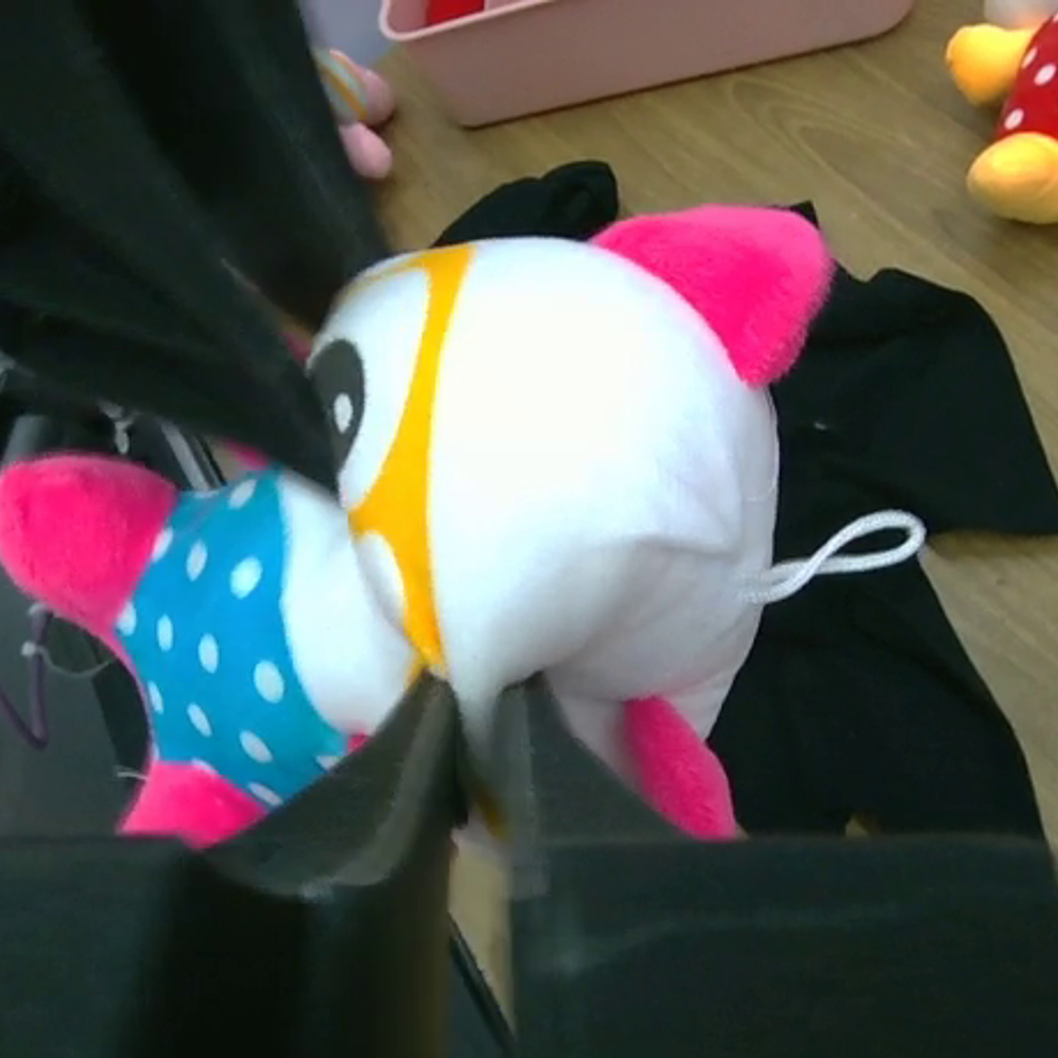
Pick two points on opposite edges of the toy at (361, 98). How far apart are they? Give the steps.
Real size ≈ 8.2 cm
Edges: (346, 56), (388, 174)
Apparent size = √((388 − 346)² + (174 − 56)²) = 125 px
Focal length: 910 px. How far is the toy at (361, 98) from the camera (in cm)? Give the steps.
Depth = focal length × real size ÷ apparent size = 910 × 8.2 ÷ 125 = 59.7 cm
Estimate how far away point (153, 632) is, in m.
0.193
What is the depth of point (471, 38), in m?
0.520
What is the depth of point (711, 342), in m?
0.134
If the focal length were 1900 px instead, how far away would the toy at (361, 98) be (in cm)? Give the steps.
Depth = focal length × real size ÷ apparent size = 1900 × 8.2 ÷ 125 = 124.6 cm
